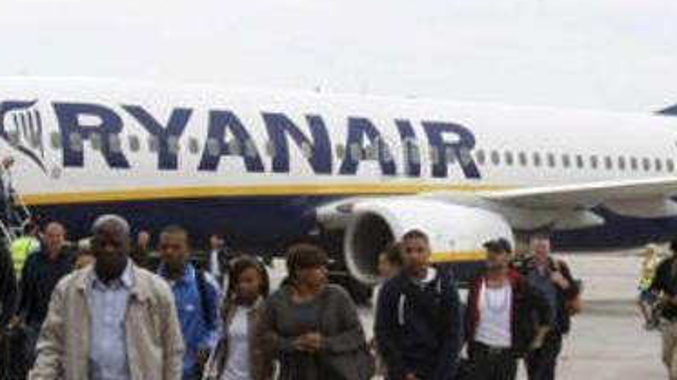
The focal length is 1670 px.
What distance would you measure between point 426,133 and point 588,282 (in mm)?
27208

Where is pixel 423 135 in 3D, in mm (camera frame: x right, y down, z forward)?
(1417, -912, 28045)

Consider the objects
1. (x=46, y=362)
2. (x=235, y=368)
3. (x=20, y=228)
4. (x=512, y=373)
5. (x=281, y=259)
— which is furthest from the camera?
(x=281, y=259)

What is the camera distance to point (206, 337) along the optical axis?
926 cm

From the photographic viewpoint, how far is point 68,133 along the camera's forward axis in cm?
2287

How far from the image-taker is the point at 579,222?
94.6 feet

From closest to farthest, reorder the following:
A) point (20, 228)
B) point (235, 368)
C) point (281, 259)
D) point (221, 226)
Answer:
point (235, 368) < point (20, 228) < point (221, 226) < point (281, 259)

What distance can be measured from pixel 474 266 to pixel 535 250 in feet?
34.0

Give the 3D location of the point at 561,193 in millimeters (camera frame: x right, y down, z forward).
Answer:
(3578, 60, 26855)

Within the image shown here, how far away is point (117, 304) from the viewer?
6.88 m

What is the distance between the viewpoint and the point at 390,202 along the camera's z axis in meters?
24.8

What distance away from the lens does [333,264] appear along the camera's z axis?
1119 inches

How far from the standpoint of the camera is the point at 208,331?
9305 mm

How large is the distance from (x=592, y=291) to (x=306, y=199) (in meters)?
20.3

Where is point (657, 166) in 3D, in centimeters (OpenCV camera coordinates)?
(626, -46, 3282)

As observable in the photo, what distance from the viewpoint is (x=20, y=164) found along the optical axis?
874 inches

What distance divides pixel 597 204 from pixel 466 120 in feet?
9.47

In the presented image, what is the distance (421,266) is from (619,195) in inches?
716

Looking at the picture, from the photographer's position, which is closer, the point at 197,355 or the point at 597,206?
the point at 197,355

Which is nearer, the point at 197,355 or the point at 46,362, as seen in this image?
the point at 46,362

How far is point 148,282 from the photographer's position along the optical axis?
6893mm

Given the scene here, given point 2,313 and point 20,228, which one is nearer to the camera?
point 2,313

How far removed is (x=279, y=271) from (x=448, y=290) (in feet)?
112
